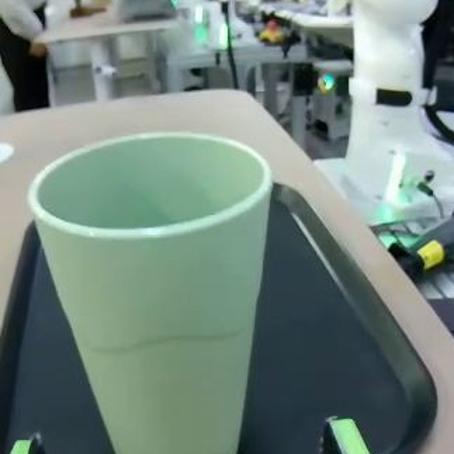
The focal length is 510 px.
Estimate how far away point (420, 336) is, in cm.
31.5
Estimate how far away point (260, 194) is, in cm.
16.1
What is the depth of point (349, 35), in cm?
204.8
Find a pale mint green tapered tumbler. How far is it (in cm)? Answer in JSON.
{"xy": [180, 228], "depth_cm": 14.6}
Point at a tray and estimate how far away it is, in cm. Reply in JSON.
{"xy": [331, 354], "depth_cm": 31.4}
